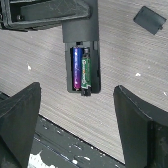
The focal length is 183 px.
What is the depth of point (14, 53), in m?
0.512
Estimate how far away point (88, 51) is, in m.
0.189
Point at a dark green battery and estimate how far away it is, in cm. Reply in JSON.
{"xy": [85, 72], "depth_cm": 18.5}
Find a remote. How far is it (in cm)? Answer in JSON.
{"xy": [80, 30], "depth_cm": 18.4}
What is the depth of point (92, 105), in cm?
42.6
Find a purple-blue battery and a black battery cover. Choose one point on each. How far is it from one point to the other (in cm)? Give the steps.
Purple-blue battery: at (76, 65), depth: about 19.0 cm
Black battery cover: at (150, 19), depth: about 38.0 cm
Difference across the image: about 17.9 cm
Depth difference = 38.0 - 19.0 = 19.0 cm
Distance = sqrt(difference across the image^2 + depth difference^2) = sqrt(17.9^2 + 19.0^2) = 26.1 cm
